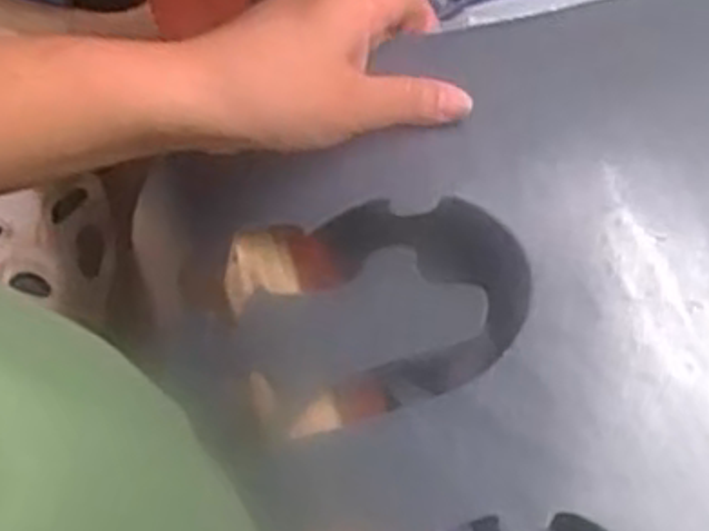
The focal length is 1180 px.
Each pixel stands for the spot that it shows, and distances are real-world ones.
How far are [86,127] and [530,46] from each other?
197 mm

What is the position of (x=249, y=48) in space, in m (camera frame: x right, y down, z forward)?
(-0.041, -0.086, 0.476)

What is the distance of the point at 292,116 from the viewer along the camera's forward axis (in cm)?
48.0

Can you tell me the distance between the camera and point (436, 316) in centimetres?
48.5

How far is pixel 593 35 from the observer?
53.3cm

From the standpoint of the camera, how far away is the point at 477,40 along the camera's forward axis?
528 millimetres

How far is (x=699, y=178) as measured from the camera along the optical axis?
49.5 cm

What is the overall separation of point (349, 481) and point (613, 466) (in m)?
0.104

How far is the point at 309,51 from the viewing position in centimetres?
48.2

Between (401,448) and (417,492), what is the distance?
19 millimetres

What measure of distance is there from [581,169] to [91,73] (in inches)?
7.95

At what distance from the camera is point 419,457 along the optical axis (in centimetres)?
46.1

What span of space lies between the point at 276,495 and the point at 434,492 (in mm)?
64

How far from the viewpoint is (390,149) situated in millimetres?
503

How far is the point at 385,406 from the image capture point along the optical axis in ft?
1.582

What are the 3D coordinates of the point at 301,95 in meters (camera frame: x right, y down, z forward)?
(-0.020, -0.069, 0.481)

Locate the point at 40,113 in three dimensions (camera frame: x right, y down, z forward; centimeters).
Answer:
(-11.7, -5.8, 46.2)
